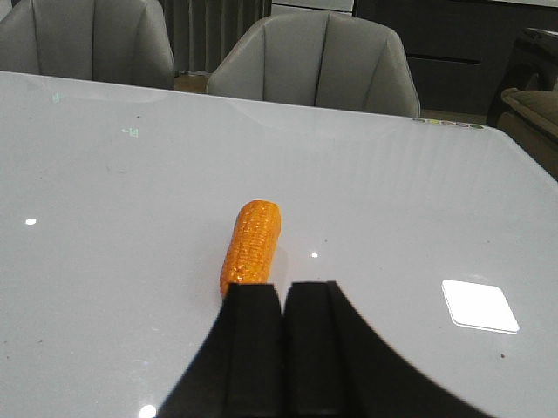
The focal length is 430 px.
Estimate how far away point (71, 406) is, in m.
0.27
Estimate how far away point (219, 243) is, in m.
0.43
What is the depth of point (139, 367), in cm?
29.6
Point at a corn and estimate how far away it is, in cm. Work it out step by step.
Location: (247, 265)
Endpoints: (229, 244), (272, 255)
Size in pixels = √((272 − 229)² + (255 − 244)²) = 44 px
Physical size ≈ 3.8 cm
Depth = focal length × physical size ÷ size in pixels = 430 × 3.8 ÷ 44 = 37.1 cm
